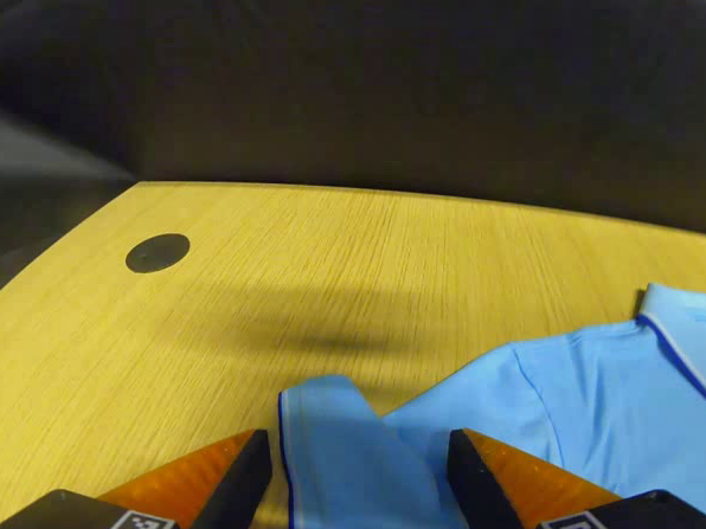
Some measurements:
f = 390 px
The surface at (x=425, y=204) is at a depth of 12.5 inches.
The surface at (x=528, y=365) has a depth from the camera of 7.0 inches.
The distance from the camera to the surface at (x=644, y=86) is 7.0 inches.
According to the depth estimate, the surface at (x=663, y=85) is 6.6 inches from the camera.
